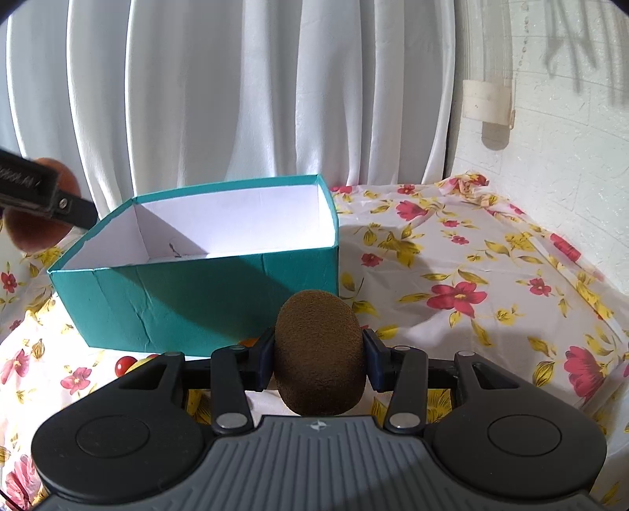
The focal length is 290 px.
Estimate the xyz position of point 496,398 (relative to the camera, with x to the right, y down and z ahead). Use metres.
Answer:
(0.045, 0.033, 0.058)

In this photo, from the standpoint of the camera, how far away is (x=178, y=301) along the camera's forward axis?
0.701 ft

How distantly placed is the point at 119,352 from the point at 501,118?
2.268 ft

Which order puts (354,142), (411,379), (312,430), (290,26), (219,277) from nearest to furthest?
(312,430)
(411,379)
(219,277)
(290,26)
(354,142)

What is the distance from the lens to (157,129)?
453 mm

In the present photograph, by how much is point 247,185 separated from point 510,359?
0.373 meters

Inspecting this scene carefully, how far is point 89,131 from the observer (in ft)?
1.287

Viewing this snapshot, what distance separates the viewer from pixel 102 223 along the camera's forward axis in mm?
297

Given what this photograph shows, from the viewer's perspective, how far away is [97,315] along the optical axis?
0.220m

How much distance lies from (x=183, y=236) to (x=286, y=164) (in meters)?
0.282

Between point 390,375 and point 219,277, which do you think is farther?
point 219,277

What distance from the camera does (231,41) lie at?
417 mm

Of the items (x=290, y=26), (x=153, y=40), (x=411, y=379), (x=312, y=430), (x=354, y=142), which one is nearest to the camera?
(x=312, y=430)

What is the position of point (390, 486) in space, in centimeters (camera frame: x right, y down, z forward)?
(1.2, 3.7, 3.8)

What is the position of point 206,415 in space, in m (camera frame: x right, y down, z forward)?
(-0.088, 0.119, 0.198)

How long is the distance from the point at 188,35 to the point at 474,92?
53.7 centimetres

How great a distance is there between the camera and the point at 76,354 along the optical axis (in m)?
0.242

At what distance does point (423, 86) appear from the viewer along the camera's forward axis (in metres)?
0.541

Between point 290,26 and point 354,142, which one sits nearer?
point 290,26

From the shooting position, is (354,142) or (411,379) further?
(354,142)

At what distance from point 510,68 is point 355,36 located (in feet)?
1.028

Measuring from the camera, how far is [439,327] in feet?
0.891

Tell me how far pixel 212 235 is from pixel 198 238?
2.2cm
